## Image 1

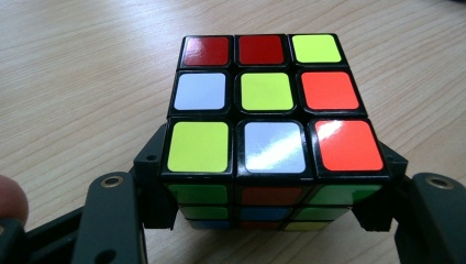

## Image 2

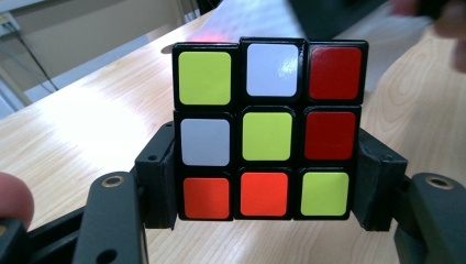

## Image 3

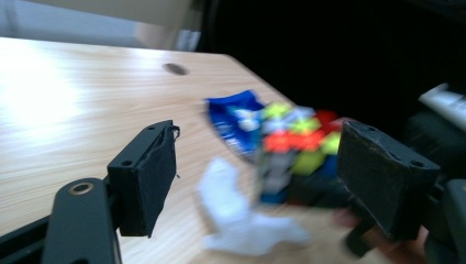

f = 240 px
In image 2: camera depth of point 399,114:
23.5 centimetres
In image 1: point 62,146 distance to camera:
12.8 centimetres
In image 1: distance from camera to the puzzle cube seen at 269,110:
6.7 centimetres
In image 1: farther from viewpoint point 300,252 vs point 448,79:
point 448,79
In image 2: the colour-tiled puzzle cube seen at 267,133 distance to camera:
8.0 centimetres
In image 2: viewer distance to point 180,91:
7.9 centimetres
